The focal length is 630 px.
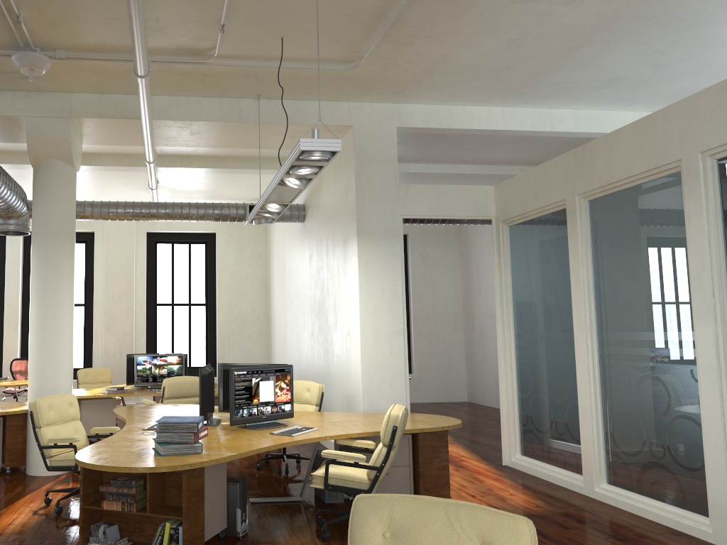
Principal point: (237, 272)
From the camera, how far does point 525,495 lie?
6.14 metres

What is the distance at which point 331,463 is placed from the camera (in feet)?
15.8

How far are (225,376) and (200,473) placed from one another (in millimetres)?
2147

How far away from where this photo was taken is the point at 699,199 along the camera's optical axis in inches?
190

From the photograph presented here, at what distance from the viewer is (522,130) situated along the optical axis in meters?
8.01

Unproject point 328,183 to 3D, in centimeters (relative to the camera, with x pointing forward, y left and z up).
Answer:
(897, -129, 127)

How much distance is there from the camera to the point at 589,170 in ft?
20.0

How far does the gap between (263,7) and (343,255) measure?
11.8 feet

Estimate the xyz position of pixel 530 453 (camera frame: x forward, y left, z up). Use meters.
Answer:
(7.20, -3.35, -2.07)

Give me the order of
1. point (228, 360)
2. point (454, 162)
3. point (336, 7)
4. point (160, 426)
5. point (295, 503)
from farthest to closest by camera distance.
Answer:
point (228, 360), point (454, 162), point (295, 503), point (336, 7), point (160, 426)

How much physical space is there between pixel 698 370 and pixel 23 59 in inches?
254

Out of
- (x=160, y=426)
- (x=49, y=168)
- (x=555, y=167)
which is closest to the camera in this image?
(x=160, y=426)

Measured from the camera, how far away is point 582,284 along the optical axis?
20.3 feet

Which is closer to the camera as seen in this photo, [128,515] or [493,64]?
[128,515]

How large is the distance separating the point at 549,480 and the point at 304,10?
5.42 m

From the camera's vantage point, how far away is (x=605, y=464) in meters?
5.96

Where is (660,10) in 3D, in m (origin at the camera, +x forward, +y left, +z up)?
(5.64, -3.79, 2.34)

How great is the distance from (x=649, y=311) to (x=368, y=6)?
3.59m

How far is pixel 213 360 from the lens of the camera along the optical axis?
1432 centimetres

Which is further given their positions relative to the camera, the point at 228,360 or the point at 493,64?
the point at 228,360

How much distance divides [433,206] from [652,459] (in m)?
3.56

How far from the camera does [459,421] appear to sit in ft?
19.9

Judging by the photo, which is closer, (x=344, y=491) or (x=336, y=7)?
(x=344, y=491)
